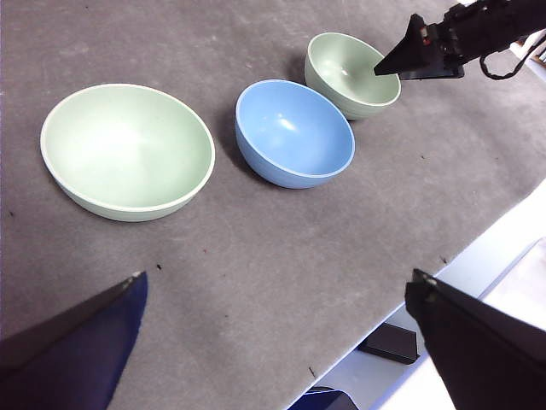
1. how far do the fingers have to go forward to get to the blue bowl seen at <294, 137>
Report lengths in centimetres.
Around 35.9 centimetres.
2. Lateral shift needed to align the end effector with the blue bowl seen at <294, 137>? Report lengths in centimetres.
Right 1.9 centimetres.
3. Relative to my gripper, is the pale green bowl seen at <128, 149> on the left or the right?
Left.
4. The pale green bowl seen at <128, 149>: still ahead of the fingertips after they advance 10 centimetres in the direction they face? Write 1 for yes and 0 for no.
1
